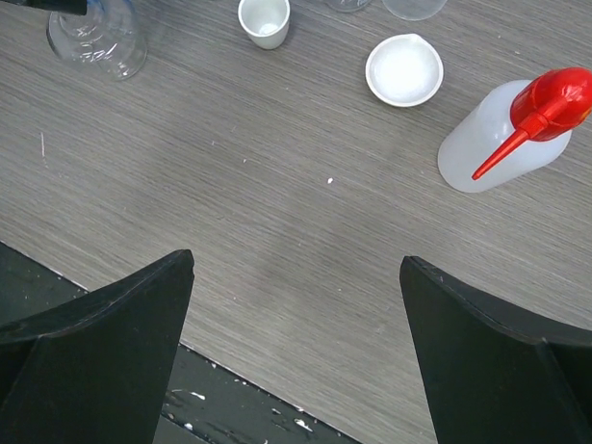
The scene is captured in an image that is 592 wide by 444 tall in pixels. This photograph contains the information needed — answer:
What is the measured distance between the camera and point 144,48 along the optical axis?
1.186ft

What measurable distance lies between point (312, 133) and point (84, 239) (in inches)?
9.23

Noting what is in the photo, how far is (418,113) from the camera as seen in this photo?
33.8 centimetres

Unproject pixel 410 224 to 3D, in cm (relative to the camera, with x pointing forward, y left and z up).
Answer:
(32.9, -10.1, -0.3)

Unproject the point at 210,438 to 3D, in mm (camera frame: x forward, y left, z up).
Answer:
(327, 75, -189)

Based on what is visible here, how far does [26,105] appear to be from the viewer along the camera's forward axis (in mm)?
371

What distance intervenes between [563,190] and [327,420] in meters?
0.28

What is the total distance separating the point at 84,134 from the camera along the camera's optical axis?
36.3cm

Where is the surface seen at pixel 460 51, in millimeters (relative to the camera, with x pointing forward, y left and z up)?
(339, -151, 156)

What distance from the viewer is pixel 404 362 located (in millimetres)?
319

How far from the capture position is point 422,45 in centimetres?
32.1

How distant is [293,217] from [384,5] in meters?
0.22

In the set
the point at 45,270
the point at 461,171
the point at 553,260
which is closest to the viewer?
the point at 461,171

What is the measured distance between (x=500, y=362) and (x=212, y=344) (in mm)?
295

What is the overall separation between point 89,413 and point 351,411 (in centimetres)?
28.3

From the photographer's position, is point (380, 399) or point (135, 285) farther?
point (380, 399)

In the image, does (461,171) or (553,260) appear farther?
(553,260)

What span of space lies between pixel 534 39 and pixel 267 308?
0.34 m

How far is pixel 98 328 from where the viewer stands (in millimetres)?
84

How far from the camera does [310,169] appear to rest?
34.1 centimetres

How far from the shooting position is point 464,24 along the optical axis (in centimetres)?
34.1

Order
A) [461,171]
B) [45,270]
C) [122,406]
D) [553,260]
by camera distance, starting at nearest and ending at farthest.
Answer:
[122,406] < [461,171] < [553,260] < [45,270]

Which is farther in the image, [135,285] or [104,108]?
[104,108]
